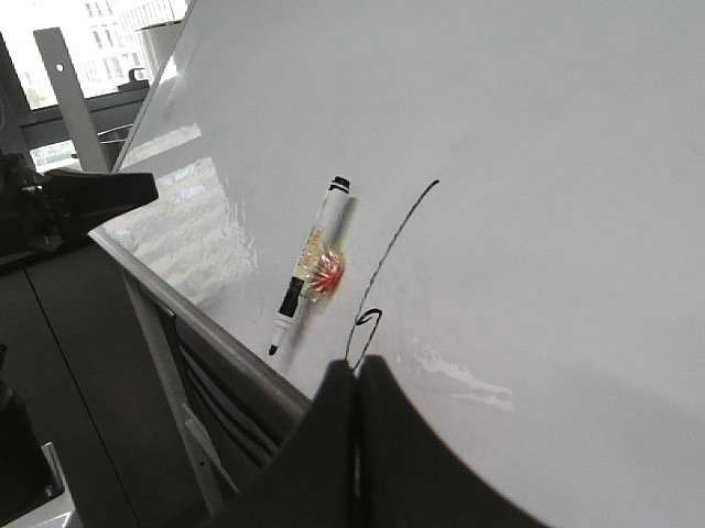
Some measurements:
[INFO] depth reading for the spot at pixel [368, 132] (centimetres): 43
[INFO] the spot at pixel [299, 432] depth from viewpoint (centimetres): 8
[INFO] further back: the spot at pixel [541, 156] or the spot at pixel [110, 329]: spot at pixel [110, 329]
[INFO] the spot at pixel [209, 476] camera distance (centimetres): 107
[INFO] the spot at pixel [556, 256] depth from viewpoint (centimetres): 28
